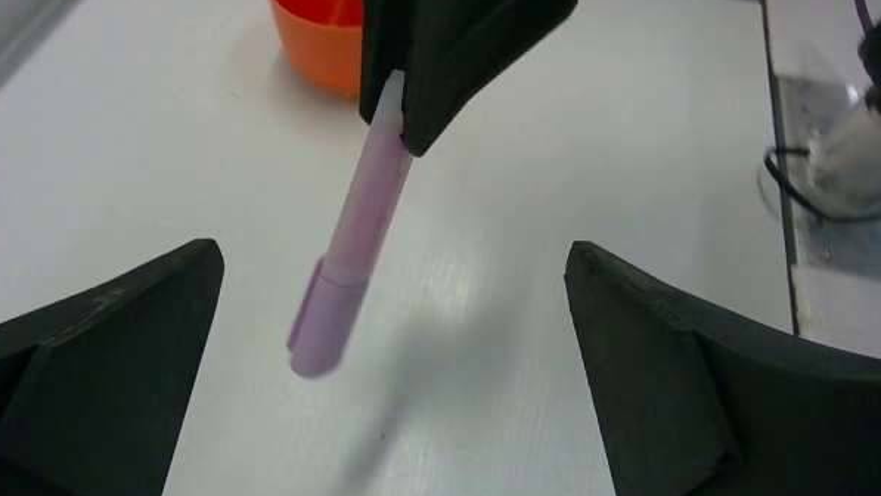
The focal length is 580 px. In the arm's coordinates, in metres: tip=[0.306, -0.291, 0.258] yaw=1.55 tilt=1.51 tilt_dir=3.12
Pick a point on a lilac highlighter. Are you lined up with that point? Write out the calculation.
Lilac highlighter: at (341, 276)
Spot straight below the gripper: (410, 455)
Gap right in the picture ~ -0.019 m
Gap up in the picture ~ 0.018 m
Picture right, in the arm's axes = (cos(yaw), sin(yaw)) = (cos(1.55), sin(1.55)) = (0.021, 1.000)
Picture up, in the arm's axes = (-sin(yaw), cos(yaw)) = (-1.000, 0.021)
Move = gap right * picture right + gap up * picture up = -0.019 * (0.021, 1.000) + 0.018 * (-1.000, 0.021) = (-0.018, -0.019) m
New position = tip + move = (0.306, -0.291) + (-0.018, -0.019) = (0.288, -0.310) m
Length of the move = sqrt((-0.018)**2 + (-0.019)**2) = 0.026 m
Lined up (within 0.02 m)? 0.026 >= 0.02, so no
